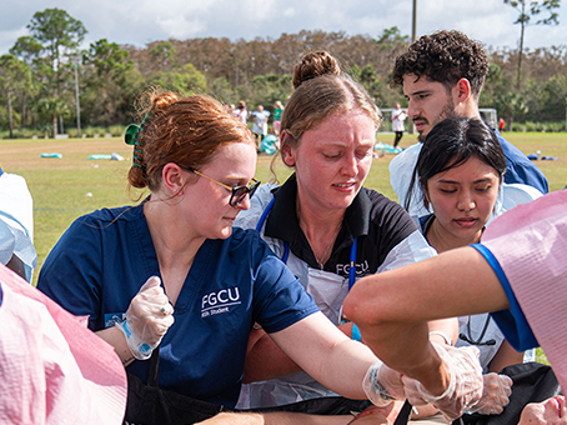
the white latex glove @ (147, 319) depth (from camera): 178 cm
depth at the person in background @ (325, 218): 223 cm
depth at the blue scrub top @ (200, 303): 197 cm
depth excess of the point at (337, 206) over the point at (401, 288): 88 cm
the black sunglasses @ (232, 190) depth from viewpoint: 193 cm
camera depth of the point at (1, 396): 114 cm
the point at (231, 346) z distance from camera: 199 cm
